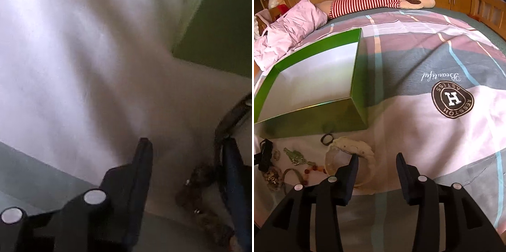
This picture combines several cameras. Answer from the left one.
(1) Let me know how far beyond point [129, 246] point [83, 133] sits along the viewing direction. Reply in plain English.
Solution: The additional distance from the camera to point [83, 133], beyond point [129, 246], is 5.9 cm.
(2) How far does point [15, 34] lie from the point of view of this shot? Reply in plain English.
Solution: The distance between the camera and point [15, 34] comes out to 13.6 cm.
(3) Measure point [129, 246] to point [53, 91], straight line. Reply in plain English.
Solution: Point [129, 246] and point [53, 91] sit about 8.5 cm from each other.
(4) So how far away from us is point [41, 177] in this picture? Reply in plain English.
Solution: Measured from the camera, point [41, 177] is 13.2 cm away.
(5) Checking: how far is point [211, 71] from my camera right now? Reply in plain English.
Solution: Seen from the camera, point [211, 71] lies at a depth of 13.5 cm.
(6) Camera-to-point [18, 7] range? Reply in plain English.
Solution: Point [18, 7] lies at roughly 13.5 cm from the camera.
